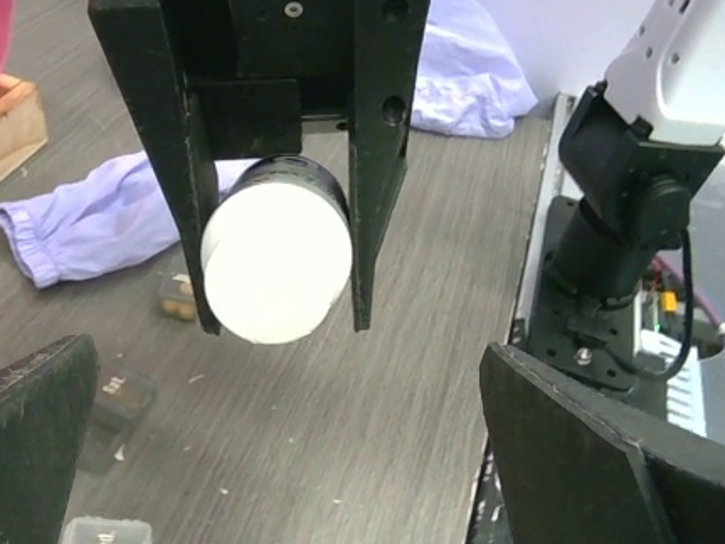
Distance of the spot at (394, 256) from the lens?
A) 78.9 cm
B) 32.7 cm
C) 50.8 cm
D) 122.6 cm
C
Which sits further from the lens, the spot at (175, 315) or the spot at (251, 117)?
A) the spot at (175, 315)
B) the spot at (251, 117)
A
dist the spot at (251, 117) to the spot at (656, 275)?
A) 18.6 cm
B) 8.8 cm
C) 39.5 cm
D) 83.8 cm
C
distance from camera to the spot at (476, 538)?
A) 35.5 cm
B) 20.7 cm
A
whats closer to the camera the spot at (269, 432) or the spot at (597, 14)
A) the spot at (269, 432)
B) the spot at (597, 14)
A
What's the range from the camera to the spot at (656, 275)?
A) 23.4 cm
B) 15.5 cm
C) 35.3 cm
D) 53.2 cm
D
